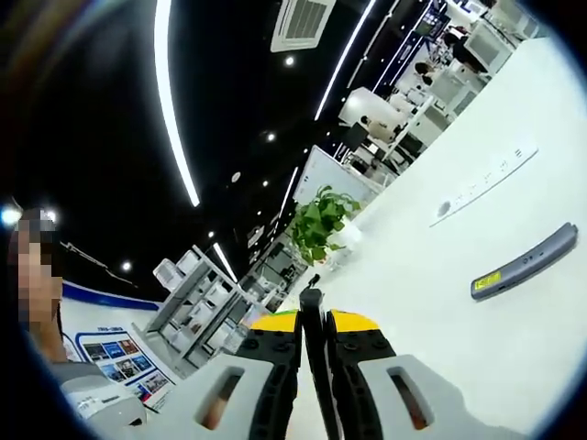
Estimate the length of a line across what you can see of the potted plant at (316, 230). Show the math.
Physical span: about 32.7 cm
Opposite edges: (297, 247), (353, 200)
Span in the image = sqrt((353 - 297)^2 + (247 - 200)^2) = 73 px
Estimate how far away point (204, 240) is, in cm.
385.8
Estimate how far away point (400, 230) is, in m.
0.51
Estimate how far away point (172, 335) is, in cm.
201.4
